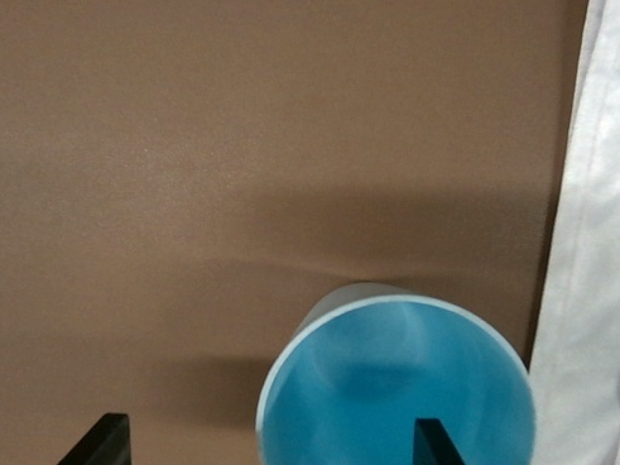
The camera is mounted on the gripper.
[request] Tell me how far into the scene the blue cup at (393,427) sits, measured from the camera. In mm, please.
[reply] I'd say 194 mm.
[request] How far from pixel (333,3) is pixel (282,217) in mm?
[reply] I'd say 90 mm.
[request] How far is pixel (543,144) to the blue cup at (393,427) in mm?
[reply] Around 132 mm.
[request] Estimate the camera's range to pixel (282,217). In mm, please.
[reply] It's roughly 209 mm from the lens.
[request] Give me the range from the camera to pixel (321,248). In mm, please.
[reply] 209 mm or so.
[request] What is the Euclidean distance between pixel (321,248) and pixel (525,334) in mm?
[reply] roughly 96 mm
